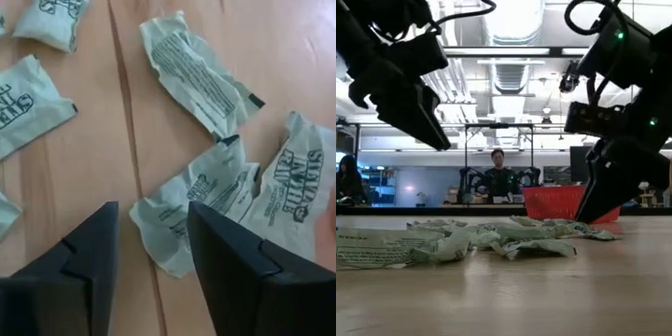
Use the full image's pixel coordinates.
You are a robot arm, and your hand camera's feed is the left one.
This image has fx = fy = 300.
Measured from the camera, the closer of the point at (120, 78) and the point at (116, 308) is the point at (116, 308).
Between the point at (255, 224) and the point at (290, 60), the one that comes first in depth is the point at (255, 224).
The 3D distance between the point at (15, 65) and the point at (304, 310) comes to 121 mm.
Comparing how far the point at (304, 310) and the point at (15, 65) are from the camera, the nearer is the point at (304, 310).
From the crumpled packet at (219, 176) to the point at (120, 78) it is 57 mm.
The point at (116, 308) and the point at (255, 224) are 62 mm apart.
